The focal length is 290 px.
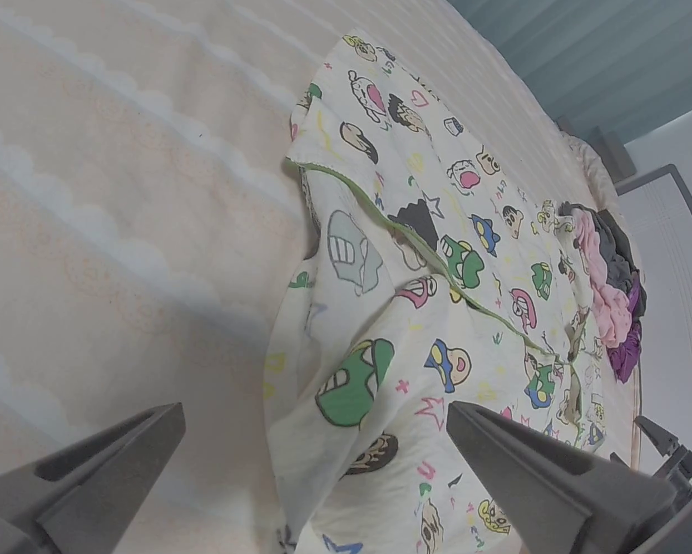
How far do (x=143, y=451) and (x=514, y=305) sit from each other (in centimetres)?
30.1

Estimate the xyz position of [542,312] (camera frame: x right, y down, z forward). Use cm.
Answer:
(22.6, 4.1, 30.0)

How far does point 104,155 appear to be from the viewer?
0.104 metres

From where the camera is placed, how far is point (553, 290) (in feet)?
1.111

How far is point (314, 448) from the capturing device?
0.096 metres

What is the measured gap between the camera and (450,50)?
1.530 ft

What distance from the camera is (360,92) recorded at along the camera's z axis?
0.743 ft

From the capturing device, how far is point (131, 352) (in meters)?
0.095

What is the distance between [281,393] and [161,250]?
0.085 metres

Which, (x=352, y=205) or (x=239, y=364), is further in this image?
(x=352, y=205)

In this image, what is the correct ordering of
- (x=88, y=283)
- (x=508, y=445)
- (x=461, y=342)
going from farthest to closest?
(x=461, y=342) → (x=88, y=283) → (x=508, y=445)

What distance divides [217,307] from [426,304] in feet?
0.417

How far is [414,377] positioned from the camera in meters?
0.153

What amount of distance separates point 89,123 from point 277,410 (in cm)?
17.3

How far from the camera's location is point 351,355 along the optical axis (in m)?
0.125

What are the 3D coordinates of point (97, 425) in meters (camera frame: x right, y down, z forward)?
(-0.094, 0.059, 0.079)

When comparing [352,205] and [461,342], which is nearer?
[352,205]

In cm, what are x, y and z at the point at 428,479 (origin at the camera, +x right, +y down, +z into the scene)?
(3.7, 8.6, 10.7)

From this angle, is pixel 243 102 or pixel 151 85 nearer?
pixel 151 85

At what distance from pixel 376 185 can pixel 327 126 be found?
50 millimetres

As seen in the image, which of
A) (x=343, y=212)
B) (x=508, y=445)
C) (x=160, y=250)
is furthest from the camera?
(x=343, y=212)

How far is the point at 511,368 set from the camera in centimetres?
23.5

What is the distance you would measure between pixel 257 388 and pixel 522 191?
1.366 feet
